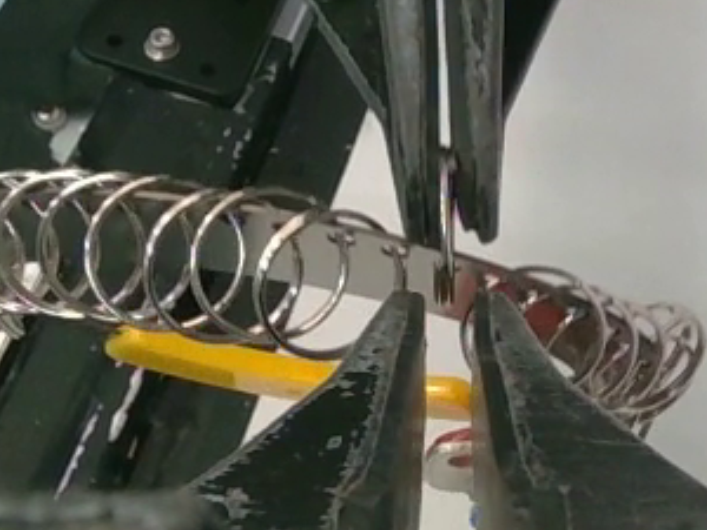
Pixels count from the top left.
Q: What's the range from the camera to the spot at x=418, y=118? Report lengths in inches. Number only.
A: 5.6
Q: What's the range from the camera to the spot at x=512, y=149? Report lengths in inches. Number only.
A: 16.9
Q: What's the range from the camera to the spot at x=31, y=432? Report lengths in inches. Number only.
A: 14.2
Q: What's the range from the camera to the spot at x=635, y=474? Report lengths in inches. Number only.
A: 3.2
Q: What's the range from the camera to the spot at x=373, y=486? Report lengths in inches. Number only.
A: 3.2
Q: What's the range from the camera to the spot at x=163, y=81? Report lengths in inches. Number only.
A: 16.4
